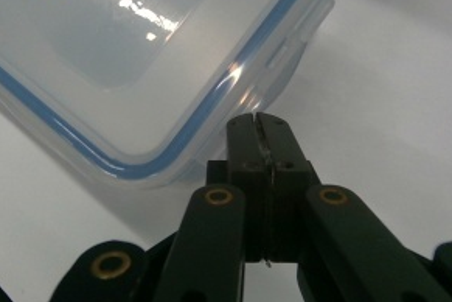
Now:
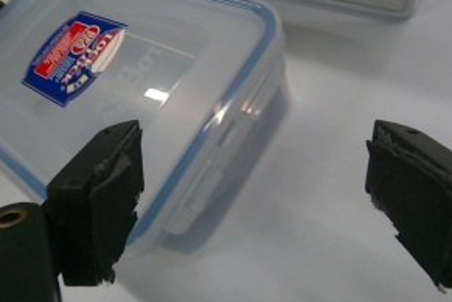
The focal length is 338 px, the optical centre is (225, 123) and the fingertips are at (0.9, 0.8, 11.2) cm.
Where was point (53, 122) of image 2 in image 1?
[38, 11]
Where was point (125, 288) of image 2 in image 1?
[113, 214]
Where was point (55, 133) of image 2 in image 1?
[40, 26]
